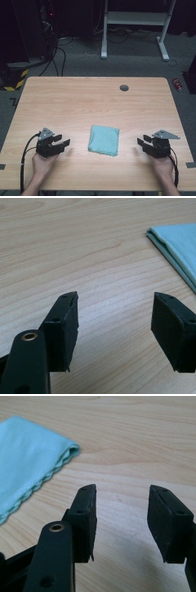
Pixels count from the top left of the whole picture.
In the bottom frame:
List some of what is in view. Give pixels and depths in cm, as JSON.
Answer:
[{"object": "cloth", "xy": [5, 469], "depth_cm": 19.7}]

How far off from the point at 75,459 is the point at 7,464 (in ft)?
0.253

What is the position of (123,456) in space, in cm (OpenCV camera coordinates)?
(2.6, -3.7, 17.8)

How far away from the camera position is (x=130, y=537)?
0.128 metres

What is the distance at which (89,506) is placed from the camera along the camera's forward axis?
79 millimetres

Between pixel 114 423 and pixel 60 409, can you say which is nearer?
pixel 114 423

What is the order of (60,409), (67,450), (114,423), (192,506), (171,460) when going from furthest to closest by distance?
1. (60,409)
2. (114,423)
3. (67,450)
4. (171,460)
5. (192,506)

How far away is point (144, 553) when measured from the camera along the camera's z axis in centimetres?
11.9

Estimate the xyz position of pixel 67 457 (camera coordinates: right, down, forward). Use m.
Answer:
(-0.032, -0.038, 0.189)

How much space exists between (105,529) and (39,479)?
8.5 centimetres

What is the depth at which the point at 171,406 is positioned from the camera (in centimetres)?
21.5

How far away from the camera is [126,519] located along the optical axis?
0.137 m

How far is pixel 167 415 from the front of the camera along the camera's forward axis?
0.673 feet

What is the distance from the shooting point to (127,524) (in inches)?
5.28

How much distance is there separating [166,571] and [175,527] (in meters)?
0.056

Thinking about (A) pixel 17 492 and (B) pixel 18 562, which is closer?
(B) pixel 18 562

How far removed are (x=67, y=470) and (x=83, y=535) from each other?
0.117 m

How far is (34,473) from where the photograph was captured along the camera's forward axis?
186 millimetres
